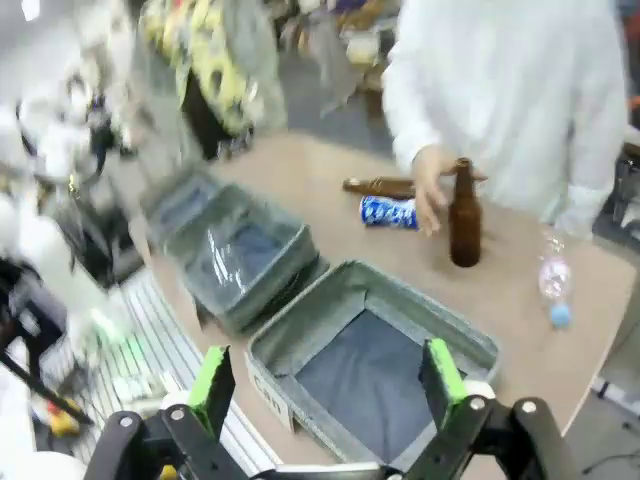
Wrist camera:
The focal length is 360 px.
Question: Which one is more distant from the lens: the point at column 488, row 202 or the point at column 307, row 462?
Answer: The point at column 488, row 202 lies farther out.

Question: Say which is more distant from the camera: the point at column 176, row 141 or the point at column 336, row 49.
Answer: Farther: the point at column 336, row 49

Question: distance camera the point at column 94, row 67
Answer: Roughly 167.2 inches from the viewpoint.

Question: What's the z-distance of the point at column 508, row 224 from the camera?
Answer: Maybe 24.0 inches.

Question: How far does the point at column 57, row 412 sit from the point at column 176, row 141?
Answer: They're about 42.2 inches apart.

